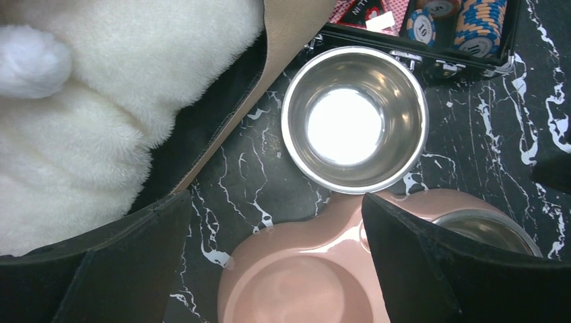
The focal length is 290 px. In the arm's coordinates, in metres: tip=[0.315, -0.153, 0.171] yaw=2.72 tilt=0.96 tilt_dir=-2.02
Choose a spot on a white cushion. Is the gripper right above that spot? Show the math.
White cushion: at (87, 114)
Going straight down, the gripper lands at: (271, 192)
Error right in the image ≈ -0.125 m
Error up in the image ≈ 0.055 m
Image right, in the arm's axes = (cos(yaw), sin(yaw)) = (cos(2.72), sin(2.72)) = (-0.912, 0.409)
Image up, in the arm's axes = (-sin(yaw), cos(yaw)) = (-0.409, -0.912)
Move = error right × image right + error up × image up = -0.125 × (-0.912, 0.409) + 0.055 × (-0.409, -0.912) = (0.092, -0.101) m
New position = tip + move = (0.315, -0.153) + (0.092, -0.101) = (0.407, -0.254) m
Length of the move = √(0.092² + (-0.101)²) = 0.137 m
Lined up (within 0.02 m)? 0.137 ≥ 0.02, so no
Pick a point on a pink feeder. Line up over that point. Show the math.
Pink feeder: at (303, 276)
Going straight down, the gripper lands at: (271, 192)
Error right in the image ≈ 0.032 m
Error up in the image ≈ -0.084 m
Image right, in the arm's axes = (cos(yaw), sin(yaw)) = (cos(2.72), sin(2.72)) = (-0.912, 0.409)
Image up, in the arm's axes = (-sin(yaw), cos(yaw)) = (-0.409, -0.912)
Move = error right × image right + error up × image up = 0.032 × (-0.912, 0.409) + (-0.084) × (-0.409, -0.912) = (0.005, 0.090) m
New position = tip + move = (0.315, -0.153) + (0.005, 0.090) = (0.320, -0.063) m
Length of the move = √(0.005² + 0.090²) = 0.090 m
Lined up to begin with (within 0.02 m)? 0.090 ≥ 0.02, so no
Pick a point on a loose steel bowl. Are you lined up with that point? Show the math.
Loose steel bowl: at (353, 118)
Going straight down, the gripper lands at: (271, 192)
Error right in the image ≈ 0.084 m
Error up in the image ≈ 0.078 m
Image right, in the arm's axes = (cos(yaw), sin(yaw)) = (cos(2.72), sin(2.72)) = (-0.912, 0.409)
Image up, in the arm's axes = (-sin(yaw), cos(yaw)) = (-0.409, -0.912)
Move = error right × image right + error up × image up = 0.084 × (-0.912, 0.409) + 0.078 × (-0.409, -0.912) = (-0.109, -0.037) m
New position = tip + move = (0.315, -0.153) + (-0.109, -0.037) = (0.206, -0.190) m
Length of the move = √((-0.109)² + (-0.037)²) = 0.115 m
Lined up (within 0.02 m)? 0.115 ≥ 0.02, so no
